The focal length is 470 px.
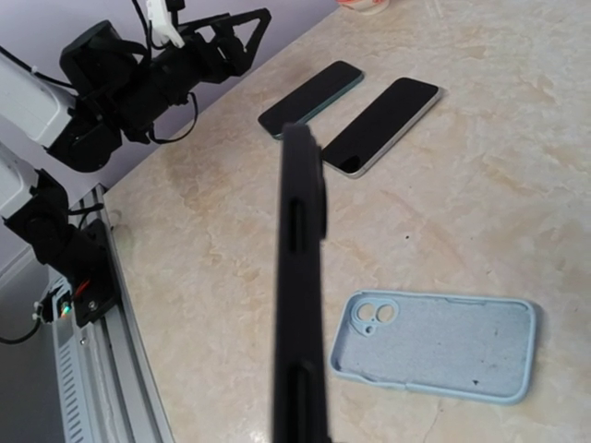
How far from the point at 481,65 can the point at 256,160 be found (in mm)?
299

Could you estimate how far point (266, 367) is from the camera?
0.397 meters

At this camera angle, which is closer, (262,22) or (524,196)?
(524,196)

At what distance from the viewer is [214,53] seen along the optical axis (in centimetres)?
50.6

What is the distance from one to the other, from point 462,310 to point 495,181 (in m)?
0.130

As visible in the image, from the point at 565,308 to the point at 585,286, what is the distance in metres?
0.023

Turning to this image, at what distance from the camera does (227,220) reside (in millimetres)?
551

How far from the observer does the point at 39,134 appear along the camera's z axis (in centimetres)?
46.9

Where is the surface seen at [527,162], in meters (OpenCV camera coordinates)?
(0.213, -0.053, 0.395)

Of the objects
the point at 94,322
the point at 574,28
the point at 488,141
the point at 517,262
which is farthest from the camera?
the point at 94,322

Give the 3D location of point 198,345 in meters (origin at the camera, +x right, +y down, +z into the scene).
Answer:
(-0.091, 0.122, 0.450)

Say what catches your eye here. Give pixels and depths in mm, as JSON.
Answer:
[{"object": "light blue phone case", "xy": [443, 346], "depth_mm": 331}]

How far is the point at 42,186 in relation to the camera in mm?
529

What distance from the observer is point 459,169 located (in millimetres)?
430

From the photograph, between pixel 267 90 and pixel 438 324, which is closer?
pixel 438 324

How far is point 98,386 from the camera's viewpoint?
1.553 feet

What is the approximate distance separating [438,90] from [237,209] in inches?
10.47

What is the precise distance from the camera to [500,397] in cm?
28.4
